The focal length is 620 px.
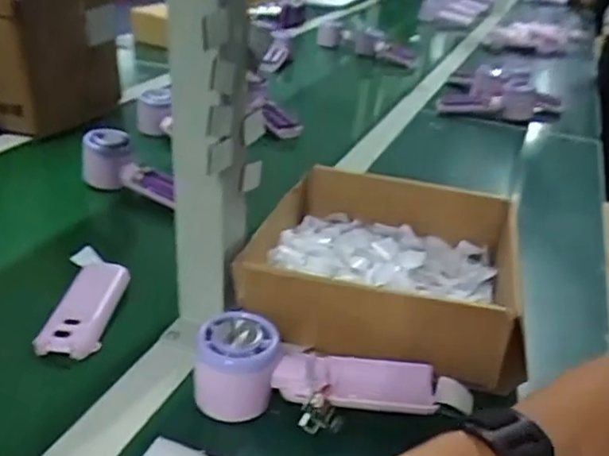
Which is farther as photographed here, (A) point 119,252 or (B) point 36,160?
(B) point 36,160

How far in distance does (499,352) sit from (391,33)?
140.4cm

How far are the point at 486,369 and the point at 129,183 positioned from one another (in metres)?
0.449

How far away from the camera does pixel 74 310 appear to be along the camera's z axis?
0.504 m

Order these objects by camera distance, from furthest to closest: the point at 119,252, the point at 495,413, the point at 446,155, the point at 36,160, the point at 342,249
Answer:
1. the point at 446,155
2. the point at 36,160
3. the point at 119,252
4. the point at 342,249
5. the point at 495,413

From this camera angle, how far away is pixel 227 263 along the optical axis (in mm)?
475

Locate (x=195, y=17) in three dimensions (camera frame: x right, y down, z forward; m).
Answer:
(-0.066, -0.128, 0.376)

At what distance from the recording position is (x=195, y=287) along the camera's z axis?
0.495 m

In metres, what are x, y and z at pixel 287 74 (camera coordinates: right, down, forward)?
(-0.037, -0.336, 1.354)

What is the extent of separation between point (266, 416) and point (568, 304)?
399mm

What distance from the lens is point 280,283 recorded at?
45.4 centimetres

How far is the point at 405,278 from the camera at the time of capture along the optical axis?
547 mm

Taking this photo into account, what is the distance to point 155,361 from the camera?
460 millimetres

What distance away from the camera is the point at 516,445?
308mm

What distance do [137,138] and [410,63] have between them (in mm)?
738

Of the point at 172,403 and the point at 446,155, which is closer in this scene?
the point at 172,403

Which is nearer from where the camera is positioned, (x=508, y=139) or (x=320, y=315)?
(x=320, y=315)

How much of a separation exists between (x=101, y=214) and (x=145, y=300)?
0.135m

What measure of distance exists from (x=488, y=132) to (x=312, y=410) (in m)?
0.799

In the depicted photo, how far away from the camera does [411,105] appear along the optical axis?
1160 mm

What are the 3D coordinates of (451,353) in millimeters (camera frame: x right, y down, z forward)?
(106, 91, 448)

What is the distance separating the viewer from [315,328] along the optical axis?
1.536 feet

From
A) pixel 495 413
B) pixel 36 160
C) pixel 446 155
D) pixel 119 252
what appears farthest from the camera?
pixel 446 155
